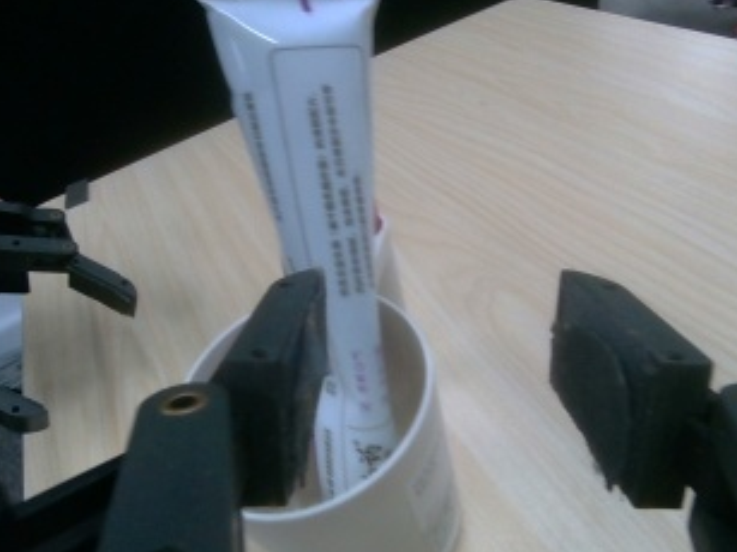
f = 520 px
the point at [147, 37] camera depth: 640 mm
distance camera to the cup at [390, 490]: 133 mm
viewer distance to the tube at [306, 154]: 137 mm
